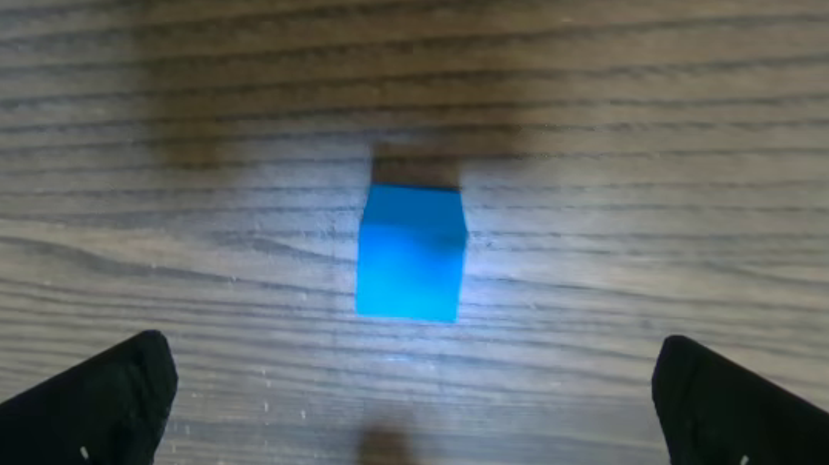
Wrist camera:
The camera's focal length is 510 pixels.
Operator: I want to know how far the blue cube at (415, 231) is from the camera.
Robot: That's 4.8 in.
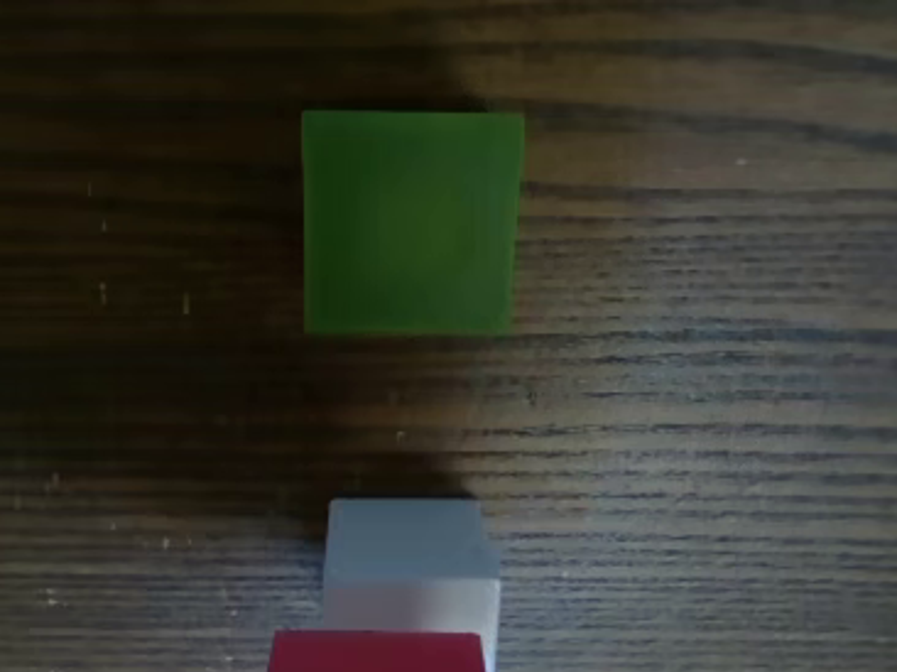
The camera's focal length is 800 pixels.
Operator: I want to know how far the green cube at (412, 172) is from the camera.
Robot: That's 3.8 in.
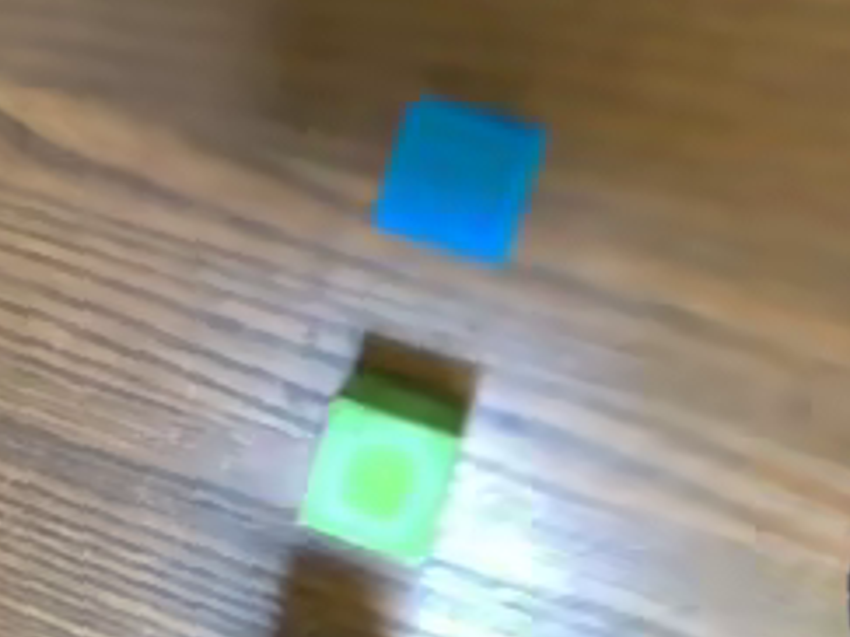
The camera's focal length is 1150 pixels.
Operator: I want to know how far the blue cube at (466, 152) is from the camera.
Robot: That's 8.6 in.
